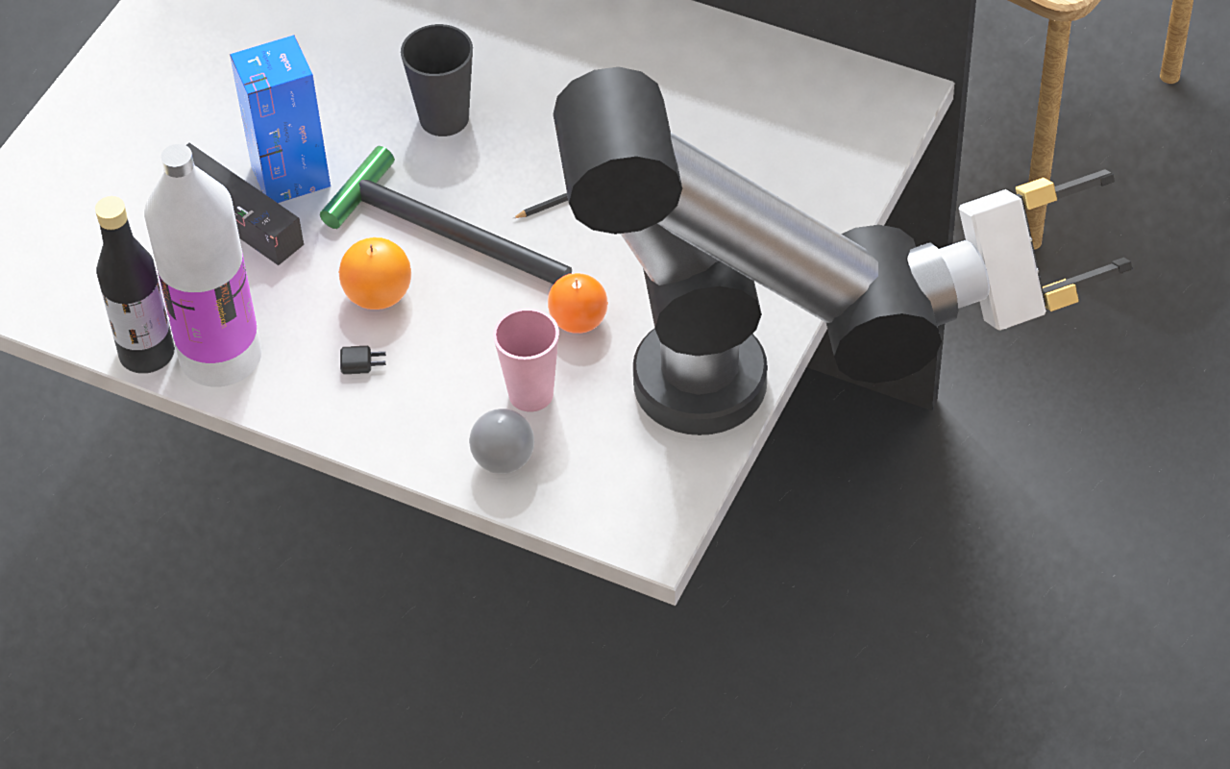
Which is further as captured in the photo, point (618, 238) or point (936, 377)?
point (936, 377)

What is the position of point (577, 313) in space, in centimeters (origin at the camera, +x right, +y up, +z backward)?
(-4.0, 7.4, -298.6)

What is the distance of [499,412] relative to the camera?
9.464ft

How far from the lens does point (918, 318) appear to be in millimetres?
2758

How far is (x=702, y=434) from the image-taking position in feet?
9.624

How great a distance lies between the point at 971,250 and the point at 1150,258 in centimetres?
111.1

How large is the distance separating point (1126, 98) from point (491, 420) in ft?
4.964

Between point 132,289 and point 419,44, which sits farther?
point 419,44

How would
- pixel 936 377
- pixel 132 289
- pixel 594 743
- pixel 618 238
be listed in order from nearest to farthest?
pixel 132 289 → pixel 618 238 → pixel 594 743 → pixel 936 377

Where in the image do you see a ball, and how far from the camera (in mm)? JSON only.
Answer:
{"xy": [502, 441], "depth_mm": 2868}

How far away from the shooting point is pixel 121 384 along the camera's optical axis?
3012mm

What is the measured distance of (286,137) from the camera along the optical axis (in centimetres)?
308.3

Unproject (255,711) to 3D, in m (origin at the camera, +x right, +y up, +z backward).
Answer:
(-0.437, -0.397, -3.462)

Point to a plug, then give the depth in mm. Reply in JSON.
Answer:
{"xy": [358, 359], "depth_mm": 2993}

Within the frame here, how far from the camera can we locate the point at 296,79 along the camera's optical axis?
3.024 meters

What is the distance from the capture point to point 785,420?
371.2cm

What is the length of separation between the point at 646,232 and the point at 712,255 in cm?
7.0

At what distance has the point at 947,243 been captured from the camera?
11.329ft

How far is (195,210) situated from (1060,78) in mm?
1292
